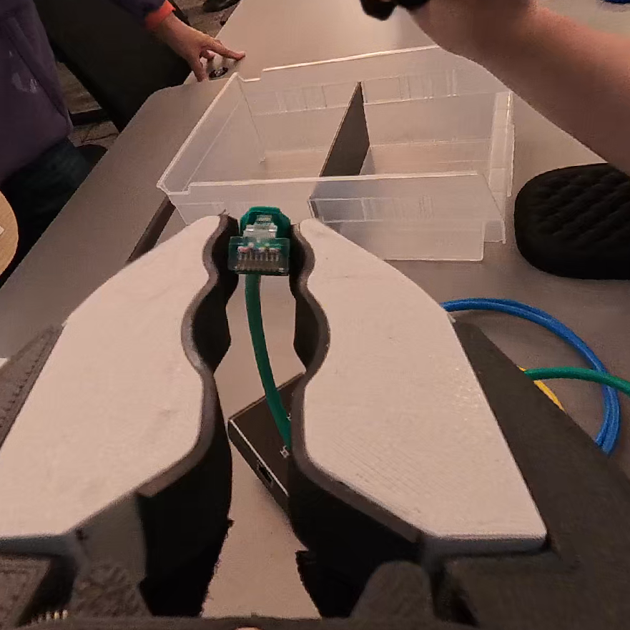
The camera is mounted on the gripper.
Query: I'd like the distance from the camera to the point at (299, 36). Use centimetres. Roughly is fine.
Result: 98 cm
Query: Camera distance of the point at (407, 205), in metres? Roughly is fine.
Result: 0.46 m
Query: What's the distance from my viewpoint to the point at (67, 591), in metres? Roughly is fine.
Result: 0.06 m
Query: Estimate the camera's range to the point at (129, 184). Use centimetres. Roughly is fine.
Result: 72 cm
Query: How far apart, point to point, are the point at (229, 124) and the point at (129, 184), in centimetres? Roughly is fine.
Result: 19 cm
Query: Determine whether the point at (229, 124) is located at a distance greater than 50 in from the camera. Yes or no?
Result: No
